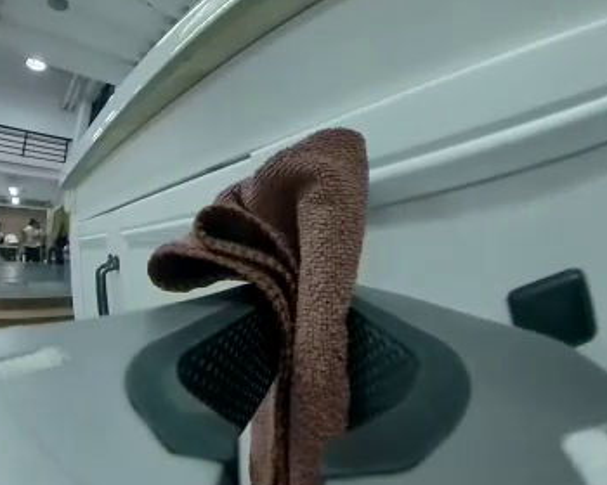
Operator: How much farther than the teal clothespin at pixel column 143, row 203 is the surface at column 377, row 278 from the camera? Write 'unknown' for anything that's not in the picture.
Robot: unknown
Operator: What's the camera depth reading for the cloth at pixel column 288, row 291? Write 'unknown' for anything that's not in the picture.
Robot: Approx. 0.090 m
